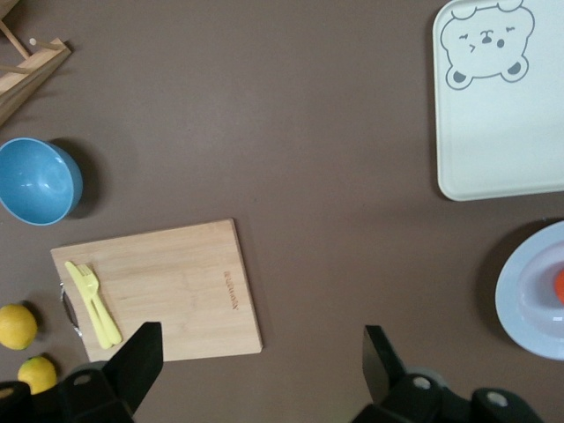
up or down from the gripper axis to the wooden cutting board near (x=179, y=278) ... down
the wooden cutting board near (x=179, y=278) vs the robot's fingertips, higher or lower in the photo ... higher
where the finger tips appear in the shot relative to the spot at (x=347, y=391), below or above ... above
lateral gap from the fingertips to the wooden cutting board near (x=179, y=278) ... 17 centimeters to the left
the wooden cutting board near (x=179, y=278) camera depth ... 57 centimeters
